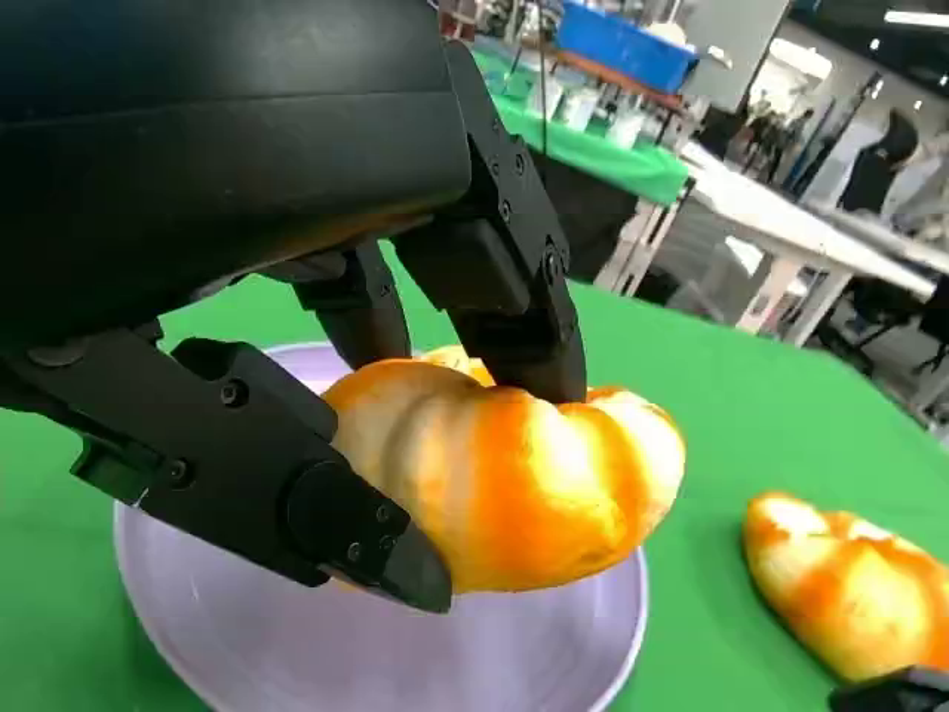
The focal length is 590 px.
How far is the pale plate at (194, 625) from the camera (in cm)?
18.5
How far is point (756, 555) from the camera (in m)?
0.281
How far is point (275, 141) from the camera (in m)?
0.063
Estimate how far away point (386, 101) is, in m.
0.074
